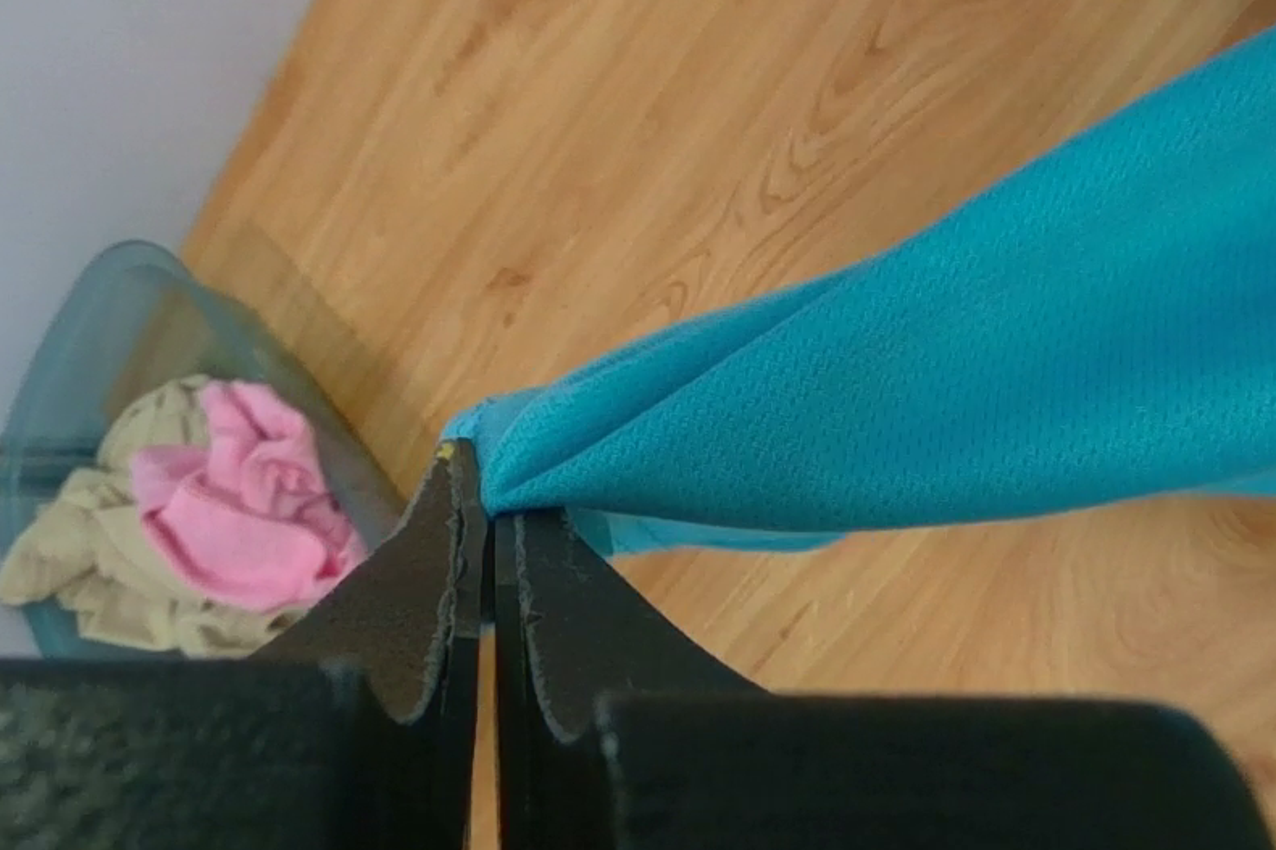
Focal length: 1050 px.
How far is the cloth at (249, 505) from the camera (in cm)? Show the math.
True span ≈ 8.6 cm
Opposite edges: (178, 574), (315, 443)
Span in the image = √((315 − 178)² + (574 − 443)²) = 190 px
Depth = focal length × true span / span in the image = 1050 × 8.6 / 190 = 47.5 cm
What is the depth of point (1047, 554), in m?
0.371
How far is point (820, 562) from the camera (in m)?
0.421
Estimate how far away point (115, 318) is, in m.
0.653
